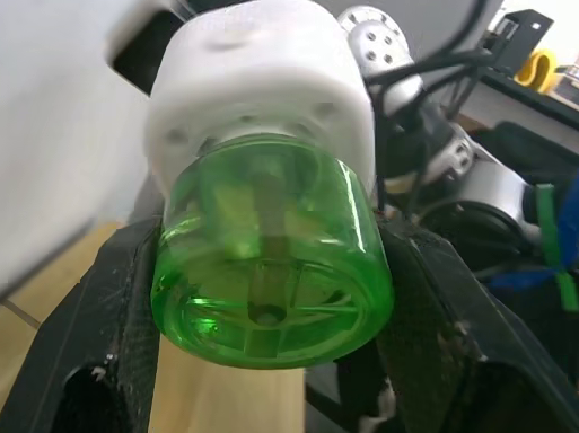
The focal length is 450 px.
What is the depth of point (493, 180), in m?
0.272
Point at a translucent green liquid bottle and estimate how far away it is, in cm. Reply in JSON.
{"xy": [273, 274], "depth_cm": 7.0}
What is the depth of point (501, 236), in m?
0.262
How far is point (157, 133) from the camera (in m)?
0.096
